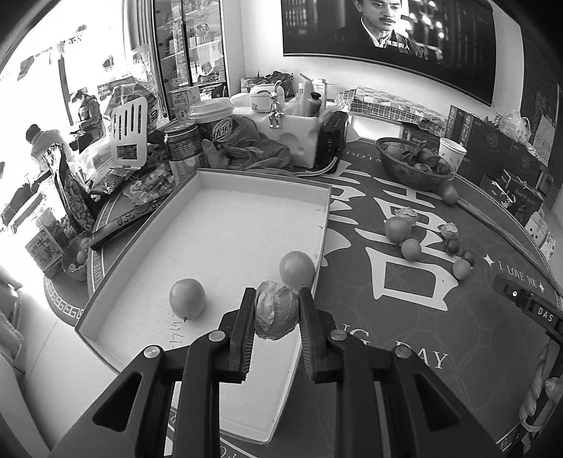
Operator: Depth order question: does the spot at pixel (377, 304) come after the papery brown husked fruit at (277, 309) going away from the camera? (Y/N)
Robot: Y
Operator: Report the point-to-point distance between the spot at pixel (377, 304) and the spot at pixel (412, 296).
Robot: roughly 45 millimetres
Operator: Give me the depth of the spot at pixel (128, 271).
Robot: roughly 210 millimetres
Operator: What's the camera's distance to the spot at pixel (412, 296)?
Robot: roughly 193 millimetres
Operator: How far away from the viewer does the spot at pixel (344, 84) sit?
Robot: roughly 1433 millimetres
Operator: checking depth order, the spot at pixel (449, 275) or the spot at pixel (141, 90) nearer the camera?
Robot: the spot at pixel (449, 275)
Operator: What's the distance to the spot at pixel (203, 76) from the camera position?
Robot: roughly 1612 millimetres
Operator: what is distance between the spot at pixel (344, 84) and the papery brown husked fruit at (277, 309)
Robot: roughly 1997 millimetres
